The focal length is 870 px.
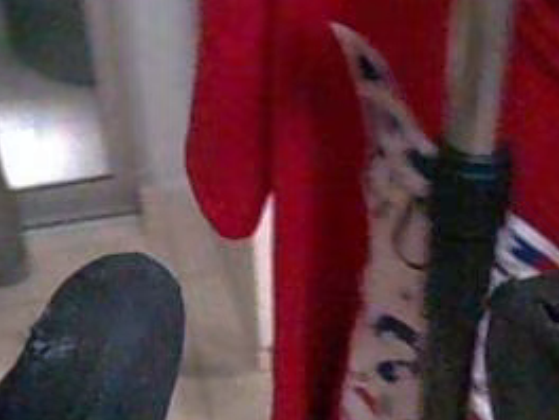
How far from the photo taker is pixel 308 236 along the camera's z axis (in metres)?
0.482

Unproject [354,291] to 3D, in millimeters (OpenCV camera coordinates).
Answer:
(42, 46, 480)

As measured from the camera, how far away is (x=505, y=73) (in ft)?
0.878

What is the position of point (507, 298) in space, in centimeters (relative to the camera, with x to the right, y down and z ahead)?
(2.5, 1.0, 9.6)

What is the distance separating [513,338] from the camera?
0.307 feet

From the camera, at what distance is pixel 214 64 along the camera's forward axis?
455mm

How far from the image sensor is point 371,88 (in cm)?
39.2

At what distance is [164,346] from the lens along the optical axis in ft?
0.302

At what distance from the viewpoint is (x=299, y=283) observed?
1.642 feet

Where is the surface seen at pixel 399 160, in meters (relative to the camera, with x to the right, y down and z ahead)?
(0.053, -0.022, 0.384)

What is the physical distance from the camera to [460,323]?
0.325 m

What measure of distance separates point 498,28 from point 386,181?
0.145m

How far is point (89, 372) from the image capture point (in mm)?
74

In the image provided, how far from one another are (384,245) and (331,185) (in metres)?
0.060
